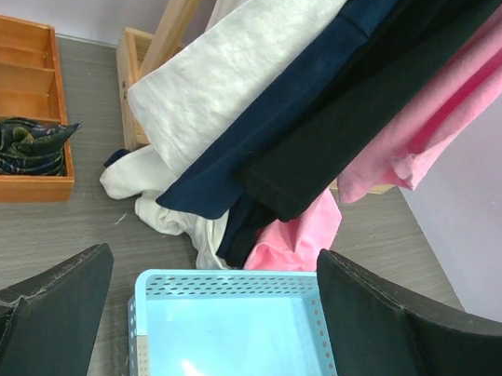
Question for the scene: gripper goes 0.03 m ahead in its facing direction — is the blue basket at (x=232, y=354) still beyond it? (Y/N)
Y
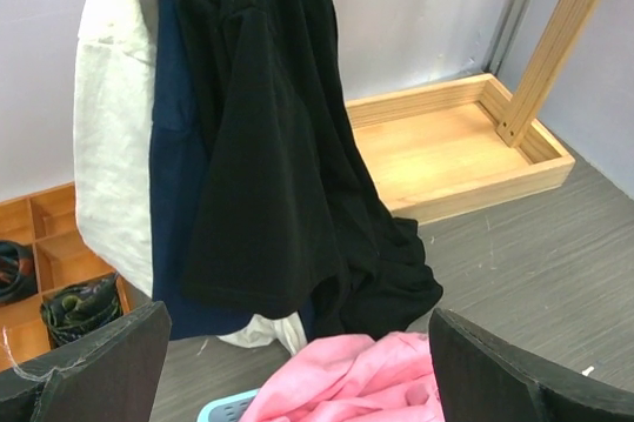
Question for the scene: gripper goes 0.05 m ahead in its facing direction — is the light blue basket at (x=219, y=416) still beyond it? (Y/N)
Y
